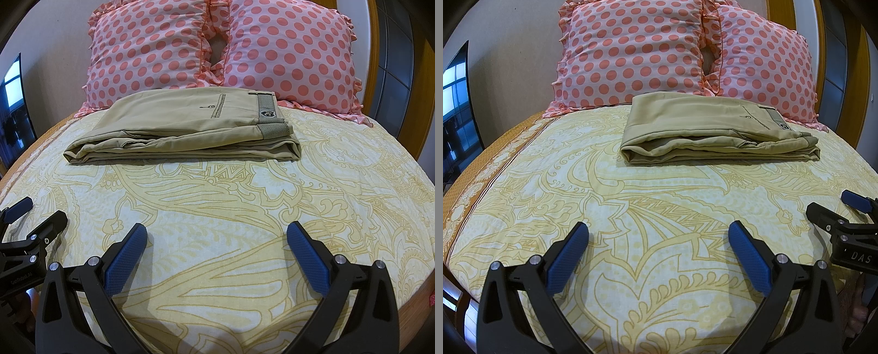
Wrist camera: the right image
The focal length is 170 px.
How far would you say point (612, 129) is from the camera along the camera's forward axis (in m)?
0.27

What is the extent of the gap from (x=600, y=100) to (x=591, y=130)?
18.2 cm

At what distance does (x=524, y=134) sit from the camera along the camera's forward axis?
0.31 meters

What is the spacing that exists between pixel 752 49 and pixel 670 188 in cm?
48.4

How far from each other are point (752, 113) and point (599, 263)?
370 mm

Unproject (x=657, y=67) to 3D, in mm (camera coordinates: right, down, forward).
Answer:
(-8, -282, 372)

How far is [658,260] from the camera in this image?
0.333 feet

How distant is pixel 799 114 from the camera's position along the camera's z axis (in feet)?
1.24

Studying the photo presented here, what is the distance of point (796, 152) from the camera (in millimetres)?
199

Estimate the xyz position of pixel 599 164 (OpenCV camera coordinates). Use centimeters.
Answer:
(-7.1, -1.5, 18.9)

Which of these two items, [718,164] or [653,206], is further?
[718,164]

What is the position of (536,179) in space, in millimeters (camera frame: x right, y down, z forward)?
(-154, 3, 168)

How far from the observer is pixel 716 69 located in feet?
1.41

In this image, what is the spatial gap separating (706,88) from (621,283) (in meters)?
0.46

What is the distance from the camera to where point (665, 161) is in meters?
0.19

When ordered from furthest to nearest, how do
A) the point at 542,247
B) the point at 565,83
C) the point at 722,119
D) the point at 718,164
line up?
1. the point at 565,83
2. the point at 722,119
3. the point at 718,164
4. the point at 542,247

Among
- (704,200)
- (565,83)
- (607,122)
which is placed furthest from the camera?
(565,83)

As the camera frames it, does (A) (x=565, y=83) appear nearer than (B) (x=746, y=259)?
No

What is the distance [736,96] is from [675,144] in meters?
0.36

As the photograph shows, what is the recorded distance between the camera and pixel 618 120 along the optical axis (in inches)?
12.18

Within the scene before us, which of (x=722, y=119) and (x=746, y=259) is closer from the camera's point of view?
(x=746, y=259)

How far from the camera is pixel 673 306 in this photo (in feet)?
0.25

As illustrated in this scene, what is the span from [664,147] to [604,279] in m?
0.14
